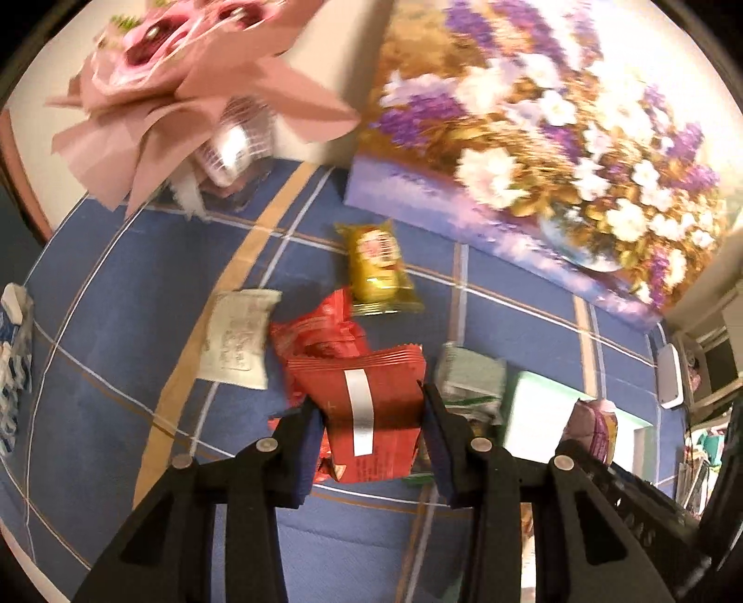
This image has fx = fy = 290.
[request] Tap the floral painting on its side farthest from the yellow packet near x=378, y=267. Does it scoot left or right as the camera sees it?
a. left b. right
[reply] a. left
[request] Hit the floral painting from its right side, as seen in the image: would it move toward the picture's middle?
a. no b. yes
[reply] b. yes
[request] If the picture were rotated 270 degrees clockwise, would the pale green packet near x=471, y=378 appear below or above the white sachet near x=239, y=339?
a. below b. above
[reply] b. above
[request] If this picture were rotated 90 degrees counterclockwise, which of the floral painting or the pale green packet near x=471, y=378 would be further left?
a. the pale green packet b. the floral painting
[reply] b. the floral painting
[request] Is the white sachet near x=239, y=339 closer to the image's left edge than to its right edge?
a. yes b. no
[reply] a. yes
